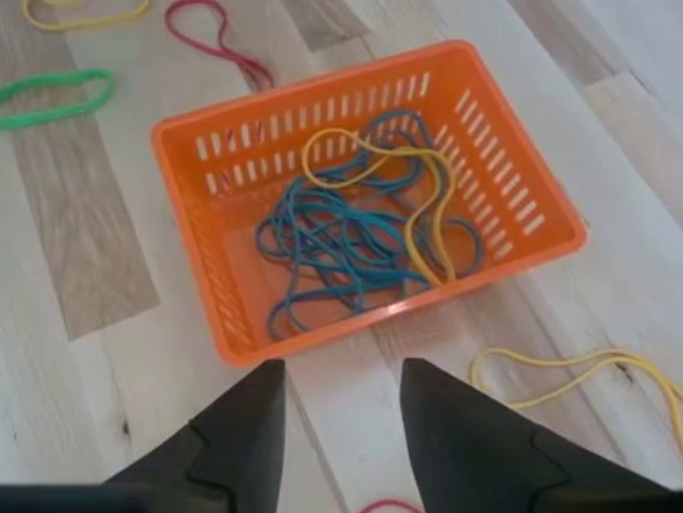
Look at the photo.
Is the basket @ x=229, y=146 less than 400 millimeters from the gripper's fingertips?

Yes.

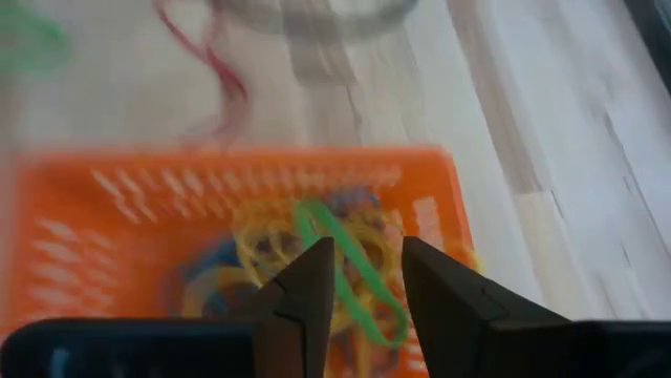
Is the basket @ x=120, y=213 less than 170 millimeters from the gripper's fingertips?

Yes.

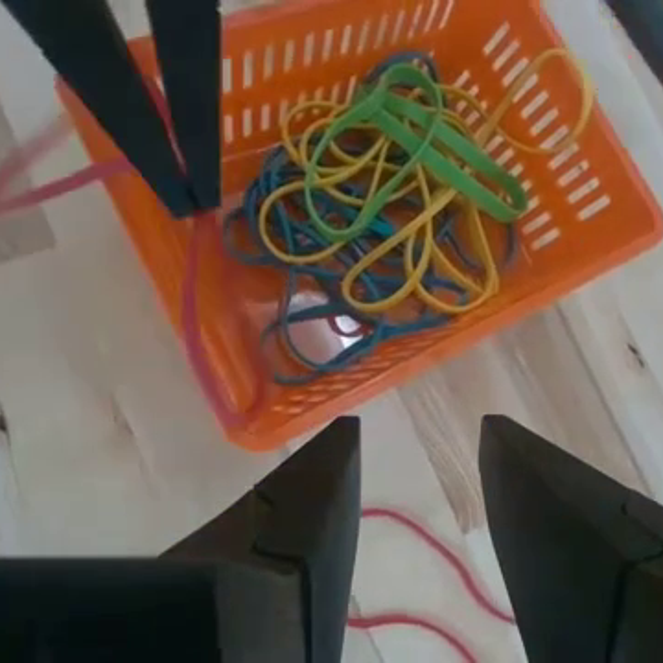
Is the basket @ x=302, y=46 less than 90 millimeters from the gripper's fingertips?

No.

